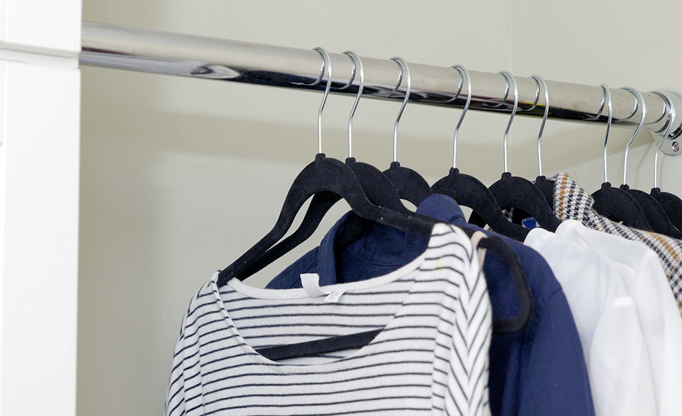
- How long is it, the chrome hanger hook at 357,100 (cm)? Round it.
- 9 cm
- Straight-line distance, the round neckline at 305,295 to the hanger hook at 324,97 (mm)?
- 171 mm
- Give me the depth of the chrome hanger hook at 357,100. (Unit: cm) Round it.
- 87 cm
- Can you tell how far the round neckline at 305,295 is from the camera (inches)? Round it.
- 32 in
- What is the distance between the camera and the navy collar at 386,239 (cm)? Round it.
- 88 cm
